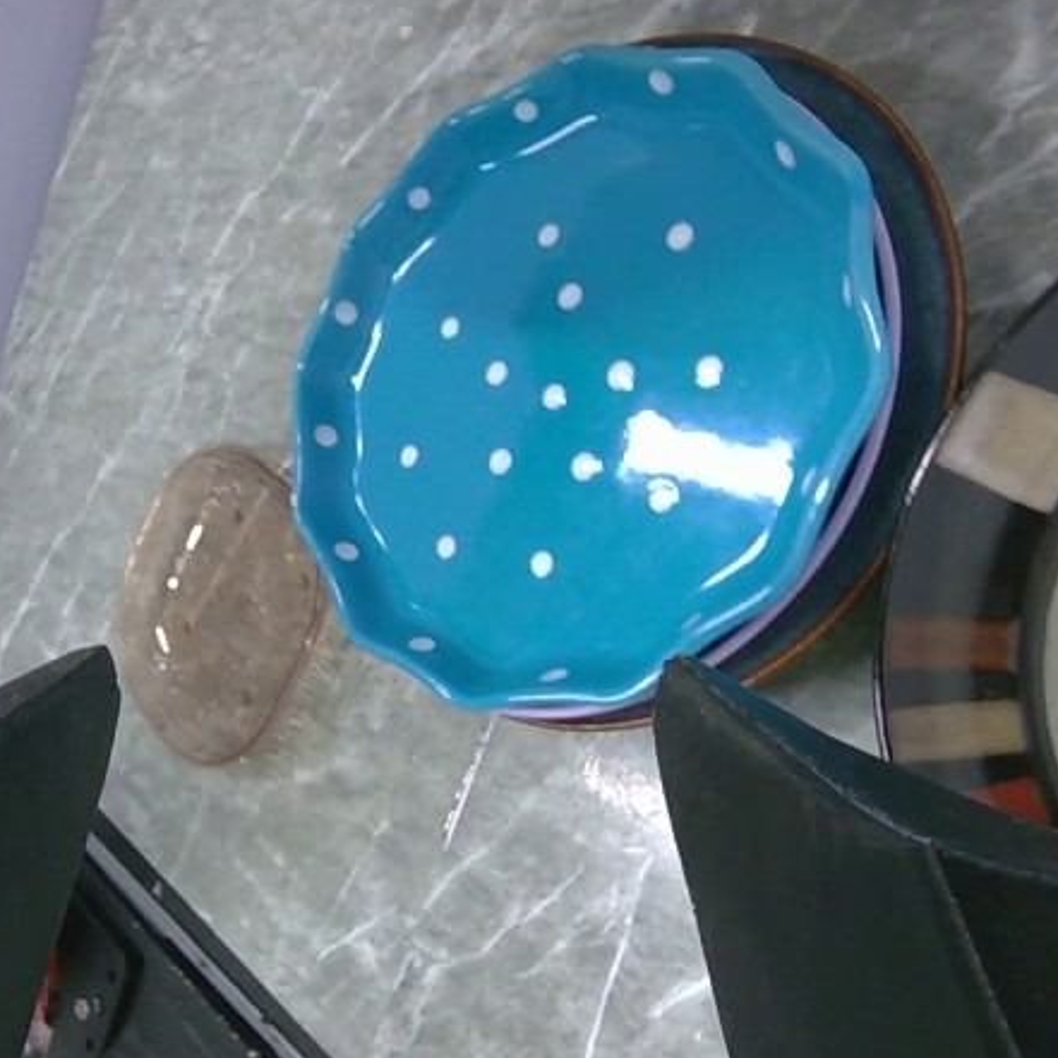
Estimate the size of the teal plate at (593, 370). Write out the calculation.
Actual size ≈ 19.2 cm
Edge pixels: (440, 691), (739, 53)
Size in pixels = sqrt((739 - 440)^2 + (691 - 53)^2) = 705 px
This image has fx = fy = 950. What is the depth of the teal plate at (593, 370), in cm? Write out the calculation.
Distance = focal length * actual size / size in pixels = 950 * 19.2 / 705 = 25.9 cm
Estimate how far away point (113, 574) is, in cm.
54.7
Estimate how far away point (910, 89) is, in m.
0.29
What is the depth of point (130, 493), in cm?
54.7
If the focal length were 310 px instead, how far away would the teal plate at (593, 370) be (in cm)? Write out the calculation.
Distance = focal length * actual size / size in pixels = 310 * 19.2 / 705 = 8.4 cm
